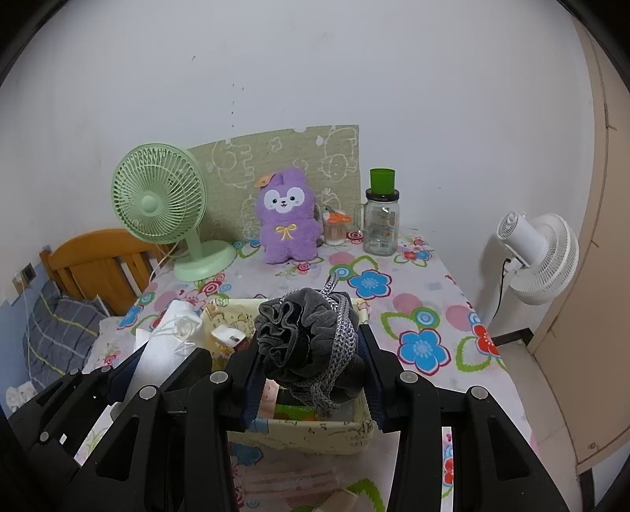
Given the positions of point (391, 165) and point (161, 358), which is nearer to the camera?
point (161, 358)

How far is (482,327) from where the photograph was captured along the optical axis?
1.058 feet

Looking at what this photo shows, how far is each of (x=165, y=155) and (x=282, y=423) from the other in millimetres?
440

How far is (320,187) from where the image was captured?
0.59m

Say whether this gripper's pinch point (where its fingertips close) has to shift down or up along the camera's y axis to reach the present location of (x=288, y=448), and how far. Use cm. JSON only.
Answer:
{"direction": "down", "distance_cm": 13.9}

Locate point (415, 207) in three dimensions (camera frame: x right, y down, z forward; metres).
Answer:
(0.281, -0.172, 0.611)

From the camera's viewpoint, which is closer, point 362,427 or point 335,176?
point 362,427

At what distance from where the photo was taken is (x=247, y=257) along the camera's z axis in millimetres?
581

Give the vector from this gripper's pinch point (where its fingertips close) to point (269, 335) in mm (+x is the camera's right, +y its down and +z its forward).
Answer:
(-17, -12, -43)

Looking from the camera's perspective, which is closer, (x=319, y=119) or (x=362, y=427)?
(x=362, y=427)

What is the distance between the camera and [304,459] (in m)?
0.20

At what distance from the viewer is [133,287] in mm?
761

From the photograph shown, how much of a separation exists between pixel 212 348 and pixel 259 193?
38.6cm

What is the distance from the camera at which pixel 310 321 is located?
0.267 feet

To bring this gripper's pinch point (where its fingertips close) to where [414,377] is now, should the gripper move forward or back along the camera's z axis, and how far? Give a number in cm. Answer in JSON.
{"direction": "back", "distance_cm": 5.7}

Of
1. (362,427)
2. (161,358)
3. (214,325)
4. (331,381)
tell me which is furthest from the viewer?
(214,325)

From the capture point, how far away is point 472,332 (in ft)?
1.04

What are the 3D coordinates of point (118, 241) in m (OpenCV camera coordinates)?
(-0.654, -0.097, 0.620)

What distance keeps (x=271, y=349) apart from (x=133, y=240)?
786 mm

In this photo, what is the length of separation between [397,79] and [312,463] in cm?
73.1

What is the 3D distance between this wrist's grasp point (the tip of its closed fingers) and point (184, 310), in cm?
8.8

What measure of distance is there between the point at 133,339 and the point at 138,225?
227 mm

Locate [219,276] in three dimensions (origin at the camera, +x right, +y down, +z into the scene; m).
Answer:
(-0.213, 0.015, 0.523)

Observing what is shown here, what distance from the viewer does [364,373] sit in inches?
3.41

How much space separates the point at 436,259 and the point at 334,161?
33.5cm

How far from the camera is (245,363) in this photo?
86mm

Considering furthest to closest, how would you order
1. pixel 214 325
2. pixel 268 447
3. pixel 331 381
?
1. pixel 214 325
2. pixel 268 447
3. pixel 331 381
